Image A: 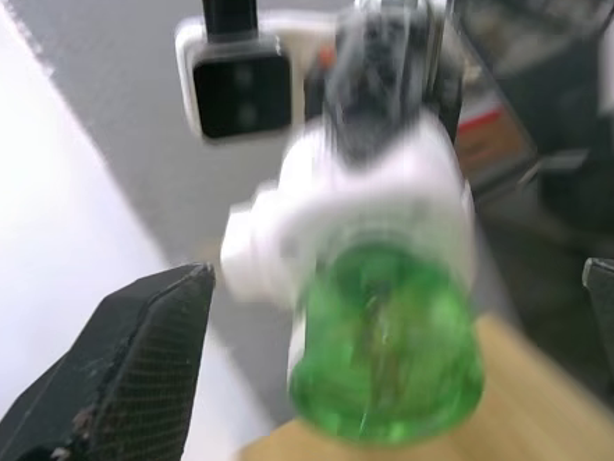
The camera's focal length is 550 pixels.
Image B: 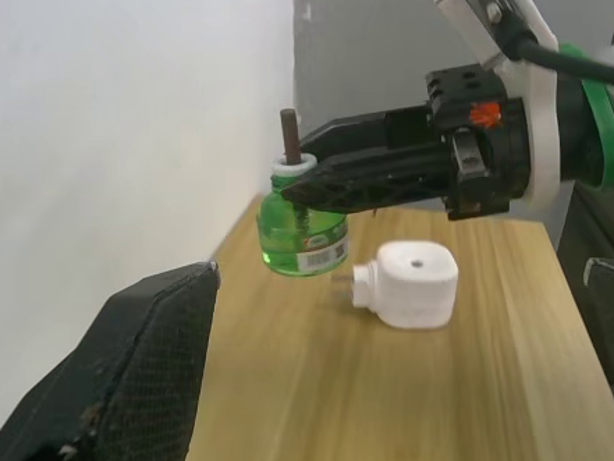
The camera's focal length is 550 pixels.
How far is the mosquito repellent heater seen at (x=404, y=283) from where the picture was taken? 368 mm
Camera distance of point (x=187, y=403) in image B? 87 mm
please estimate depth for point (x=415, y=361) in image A 116 mm
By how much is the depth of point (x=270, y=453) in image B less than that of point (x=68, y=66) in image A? 342 mm
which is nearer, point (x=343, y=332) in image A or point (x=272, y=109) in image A point (x=343, y=332) in image A
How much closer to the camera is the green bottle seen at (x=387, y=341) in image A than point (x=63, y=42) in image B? 168 mm
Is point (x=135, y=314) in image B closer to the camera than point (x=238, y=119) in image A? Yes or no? yes
